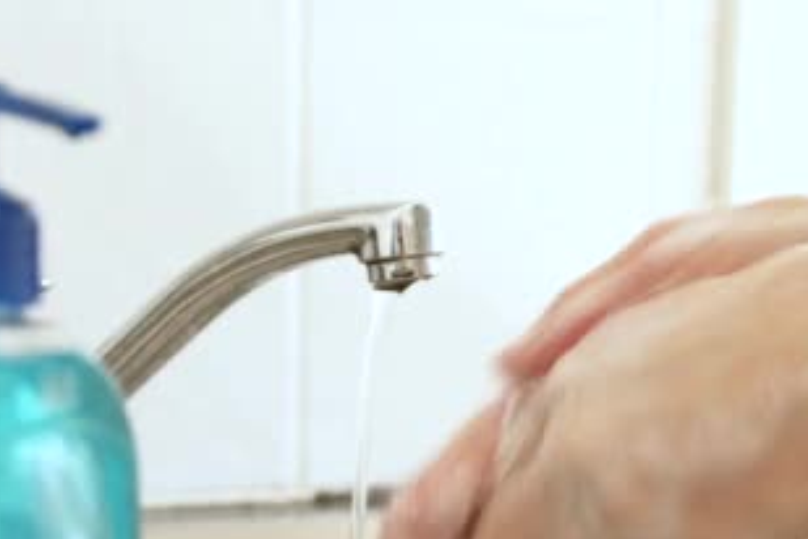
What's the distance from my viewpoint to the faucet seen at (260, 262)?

Somewhere near 81.3cm.

